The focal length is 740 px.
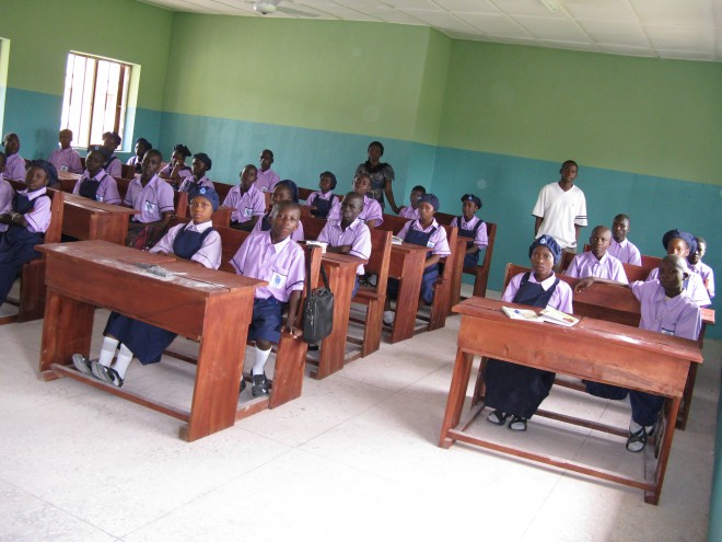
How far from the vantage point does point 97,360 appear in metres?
4.15

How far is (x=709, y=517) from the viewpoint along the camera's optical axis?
3502mm

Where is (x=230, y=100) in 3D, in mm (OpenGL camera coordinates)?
(-1862, 2431, -10531)

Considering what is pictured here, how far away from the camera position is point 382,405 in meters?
4.50

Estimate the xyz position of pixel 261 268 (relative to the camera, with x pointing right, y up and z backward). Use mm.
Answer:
(-564, 12, -4215)

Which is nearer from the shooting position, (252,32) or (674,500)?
(674,500)

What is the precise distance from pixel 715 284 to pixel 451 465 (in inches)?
223

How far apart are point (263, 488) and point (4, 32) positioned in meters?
7.61

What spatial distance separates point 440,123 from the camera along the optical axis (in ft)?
31.7

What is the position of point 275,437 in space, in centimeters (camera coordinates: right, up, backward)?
(-44, -85, -377)

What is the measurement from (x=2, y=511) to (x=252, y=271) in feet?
6.25

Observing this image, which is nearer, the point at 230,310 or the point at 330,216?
the point at 230,310

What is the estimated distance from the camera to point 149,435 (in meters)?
3.56

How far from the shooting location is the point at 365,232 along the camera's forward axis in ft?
17.7

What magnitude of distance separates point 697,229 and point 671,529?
5.76m

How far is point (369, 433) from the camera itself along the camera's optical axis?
4.04m

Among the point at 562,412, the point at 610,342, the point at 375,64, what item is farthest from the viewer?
the point at 375,64

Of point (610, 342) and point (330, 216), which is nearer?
point (610, 342)

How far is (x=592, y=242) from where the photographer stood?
18.6 ft

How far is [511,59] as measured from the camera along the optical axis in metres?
9.11

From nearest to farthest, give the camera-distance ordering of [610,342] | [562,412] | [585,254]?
[610,342]
[562,412]
[585,254]

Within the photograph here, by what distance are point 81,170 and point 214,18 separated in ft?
10.3

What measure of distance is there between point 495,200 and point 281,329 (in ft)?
19.1
